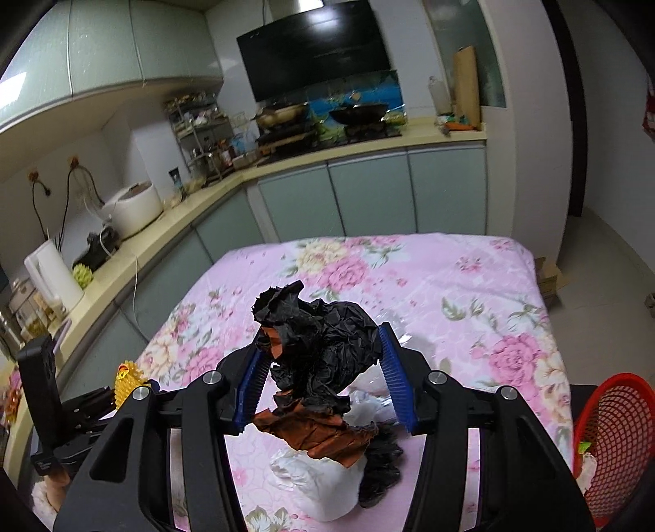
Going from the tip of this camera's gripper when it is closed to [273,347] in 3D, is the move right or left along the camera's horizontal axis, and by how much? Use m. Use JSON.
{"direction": "left", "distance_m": 0.021}

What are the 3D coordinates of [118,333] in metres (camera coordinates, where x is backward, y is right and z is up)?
(-0.487, -0.554, -0.174)

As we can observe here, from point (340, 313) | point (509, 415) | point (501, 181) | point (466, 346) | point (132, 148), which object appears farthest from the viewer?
point (132, 148)

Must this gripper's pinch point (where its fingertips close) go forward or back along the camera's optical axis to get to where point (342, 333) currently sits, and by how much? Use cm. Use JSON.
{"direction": "back", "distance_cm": 2.3}

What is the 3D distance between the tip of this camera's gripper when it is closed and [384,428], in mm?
114

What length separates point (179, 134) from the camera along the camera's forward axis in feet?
3.686

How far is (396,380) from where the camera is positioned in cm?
8.1

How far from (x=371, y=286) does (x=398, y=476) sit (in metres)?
0.271

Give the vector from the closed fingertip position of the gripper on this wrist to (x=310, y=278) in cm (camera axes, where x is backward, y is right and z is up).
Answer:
(-30.1, -2.7, 2.0)

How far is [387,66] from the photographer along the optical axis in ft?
3.435

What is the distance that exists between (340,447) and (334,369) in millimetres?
34

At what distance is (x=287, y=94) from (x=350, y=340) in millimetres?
1685

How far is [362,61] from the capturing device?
1.054 m

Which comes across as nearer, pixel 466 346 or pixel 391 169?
pixel 466 346

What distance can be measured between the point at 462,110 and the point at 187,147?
1517mm

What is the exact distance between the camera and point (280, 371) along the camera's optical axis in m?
0.093

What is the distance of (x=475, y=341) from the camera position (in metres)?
0.247

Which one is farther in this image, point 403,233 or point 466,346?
point 403,233

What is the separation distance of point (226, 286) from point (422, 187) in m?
0.947

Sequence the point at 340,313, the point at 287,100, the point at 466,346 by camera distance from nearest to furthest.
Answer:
the point at 340,313 → the point at 466,346 → the point at 287,100

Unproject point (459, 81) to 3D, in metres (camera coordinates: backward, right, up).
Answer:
(-0.827, 0.644, 0.897)

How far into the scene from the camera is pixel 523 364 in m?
0.197

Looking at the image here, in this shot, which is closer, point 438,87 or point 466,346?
point 466,346

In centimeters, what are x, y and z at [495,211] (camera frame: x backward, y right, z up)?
(-94.0, 77.7, 26.1)

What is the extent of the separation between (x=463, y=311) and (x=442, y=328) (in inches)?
1.59

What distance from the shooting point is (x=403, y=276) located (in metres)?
0.373

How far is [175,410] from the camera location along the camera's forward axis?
0.199ft
